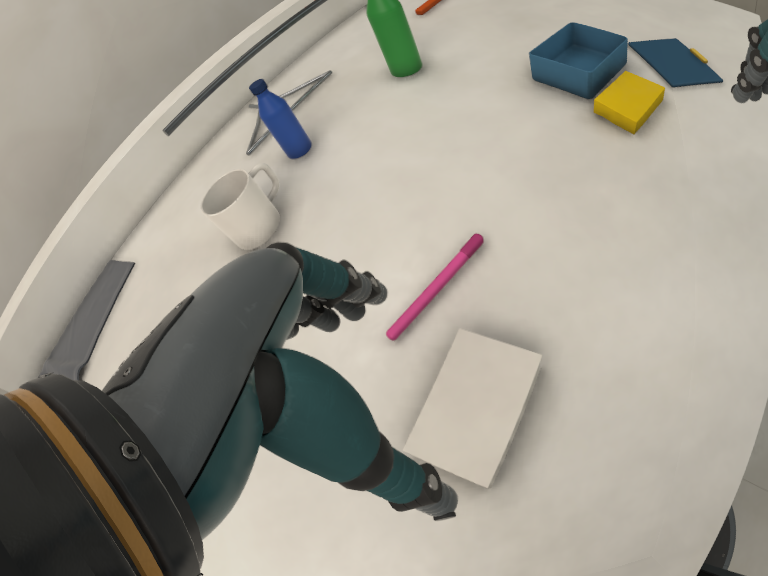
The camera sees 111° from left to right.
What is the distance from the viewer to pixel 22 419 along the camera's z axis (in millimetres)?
43

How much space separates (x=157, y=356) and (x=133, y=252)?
0.83 m

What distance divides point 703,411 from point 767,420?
3.581 feet

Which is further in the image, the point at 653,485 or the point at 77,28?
the point at 77,28

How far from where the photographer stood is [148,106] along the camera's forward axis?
1.03 meters

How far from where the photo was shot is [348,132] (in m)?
0.67

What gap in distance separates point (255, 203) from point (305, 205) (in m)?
0.09

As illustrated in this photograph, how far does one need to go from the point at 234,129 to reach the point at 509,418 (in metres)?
0.85

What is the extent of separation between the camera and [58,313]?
27.44 inches

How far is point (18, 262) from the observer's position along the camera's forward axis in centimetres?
85.9

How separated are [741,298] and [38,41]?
1576mm

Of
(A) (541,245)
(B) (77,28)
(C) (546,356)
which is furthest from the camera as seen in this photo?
(B) (77,28)

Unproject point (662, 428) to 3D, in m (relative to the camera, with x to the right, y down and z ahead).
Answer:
(0.263, 0.133, 0.294)

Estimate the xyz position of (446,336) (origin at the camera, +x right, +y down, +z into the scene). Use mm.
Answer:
(67, 52, 420)

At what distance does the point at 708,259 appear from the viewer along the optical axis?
34.7cm

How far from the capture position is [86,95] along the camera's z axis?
854mm

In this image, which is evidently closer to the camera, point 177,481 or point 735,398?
point 177,481

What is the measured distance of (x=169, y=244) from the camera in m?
0.70

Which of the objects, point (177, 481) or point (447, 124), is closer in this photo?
point (177, 481)

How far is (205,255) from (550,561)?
0.66 metres

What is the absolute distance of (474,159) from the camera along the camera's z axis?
0.53 meters

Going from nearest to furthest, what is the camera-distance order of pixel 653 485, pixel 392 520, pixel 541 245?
pixel 653 485
pixel 392 520
pixel 541 245

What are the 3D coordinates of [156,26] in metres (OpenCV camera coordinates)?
(-0.721, -0.829, 0.920)
